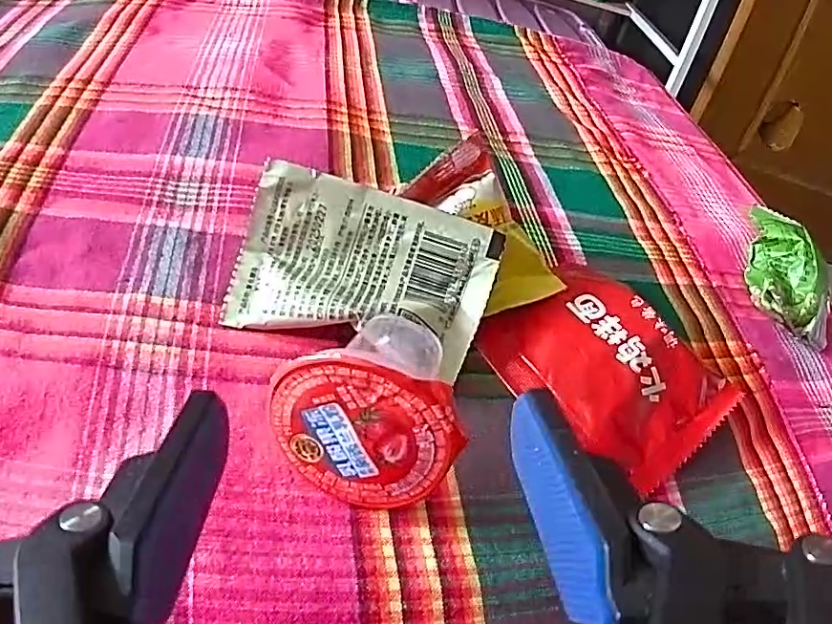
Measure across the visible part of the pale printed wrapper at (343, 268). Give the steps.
Actual span: about 8.2 cm
Endpoints: (245, 240), (485, 309)
Apparent span = sqrt((485 - 245)^2 + (309 - 240)^2) = 250 px
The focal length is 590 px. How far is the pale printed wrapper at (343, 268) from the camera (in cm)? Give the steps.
Distance = focal length * actual span / apparent span = 590 * 8.2 / 250 = 19.4 cm
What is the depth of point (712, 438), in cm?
17.7
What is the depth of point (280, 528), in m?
0.133
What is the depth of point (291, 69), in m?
0.310
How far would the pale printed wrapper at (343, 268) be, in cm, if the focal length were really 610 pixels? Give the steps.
Distance = focal length * actual span / apparent span = 610 * 8.2 / 250 = 20.0 cm
